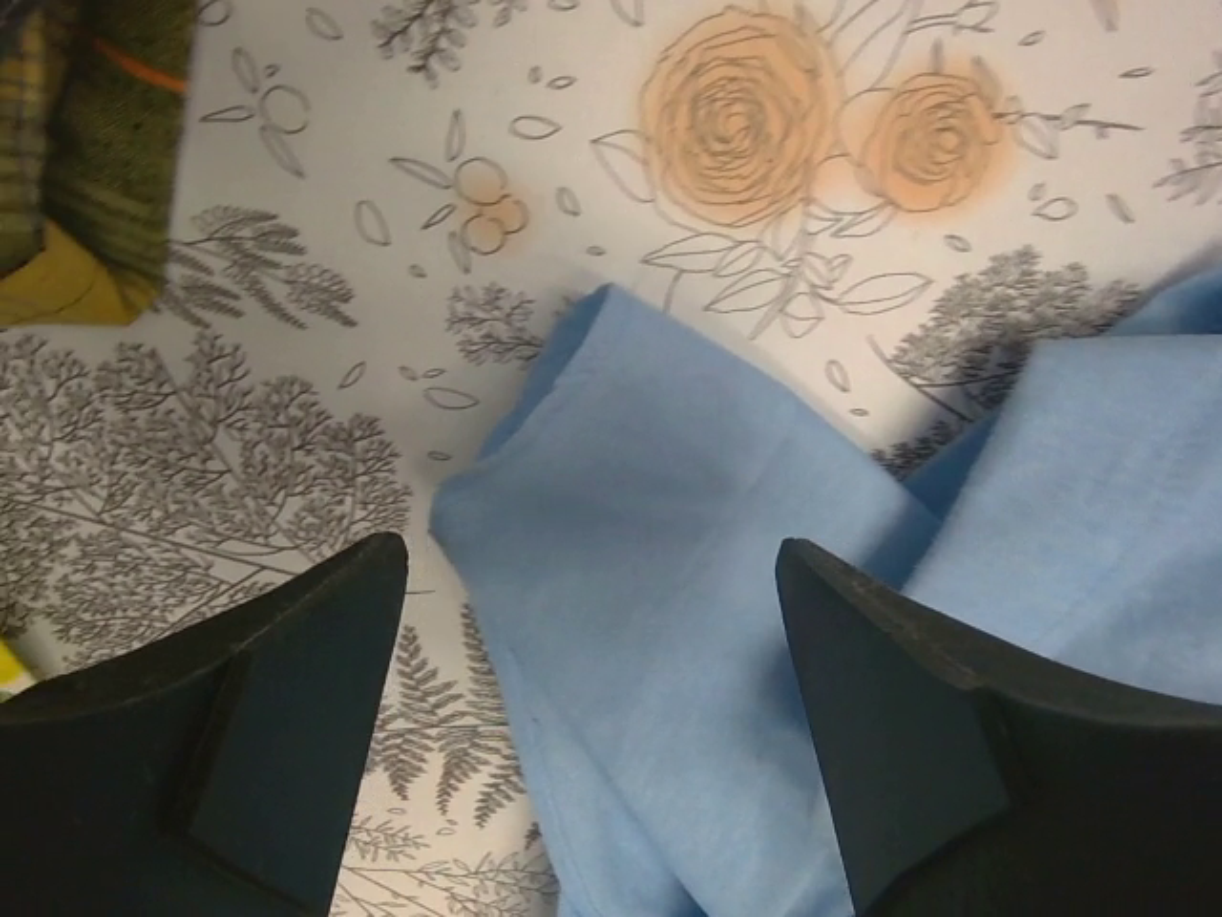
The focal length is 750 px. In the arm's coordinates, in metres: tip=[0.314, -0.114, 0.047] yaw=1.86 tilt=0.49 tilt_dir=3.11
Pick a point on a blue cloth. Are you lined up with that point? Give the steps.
Blue cloth: pixel (613, 530)
Going straight down, the gripper lands at: (573, 502)
Error right in the image ≈ 0.009 m
Error up in the image ≈ -0.008 m
Image right, in the arm's axes = (cos(yaw), sin(yaw)) = (cos(1.86), sin(1.86)) = (-0.285, 0.958)
Image up, in the arm's axes = (-sin(yaw), cos(yaw)) = (-0.958, -0.285)
Move = error right · image right + error up · image up = 0.009 · (-0.285, 0.958) + (-0.008) · (-0.958, -0.285) = (0.005, 0.011) m
Goal = tip + move = (0.314, -0.114) + (0.005, 0.011) = (0.319, -0.103) m
Distance to move = √(0.005² + 0.011²) = 0.012 m
Lined up (within 0.02 m)? 0.012 < 0.02, so yes
